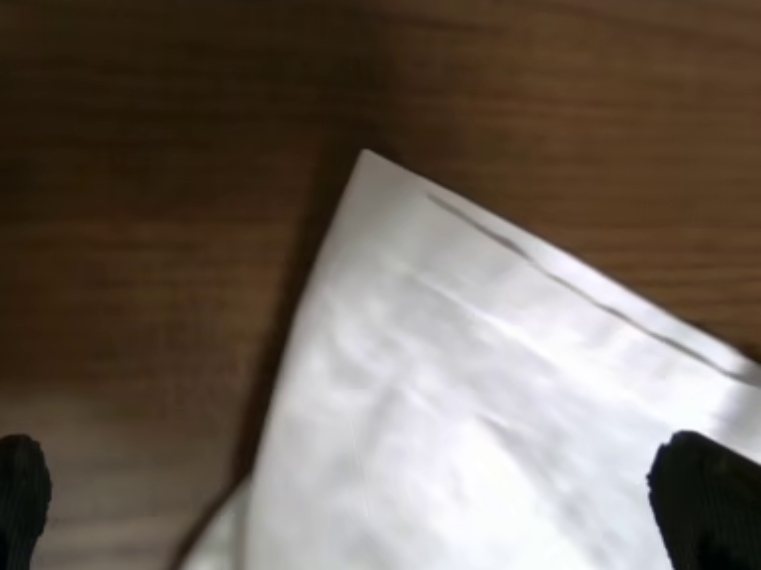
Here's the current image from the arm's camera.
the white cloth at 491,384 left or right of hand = Right
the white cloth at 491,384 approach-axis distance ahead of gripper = 7.1 centimetres
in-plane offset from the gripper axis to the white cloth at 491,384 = 3.9 centimetres right / 4.2 centimetres down
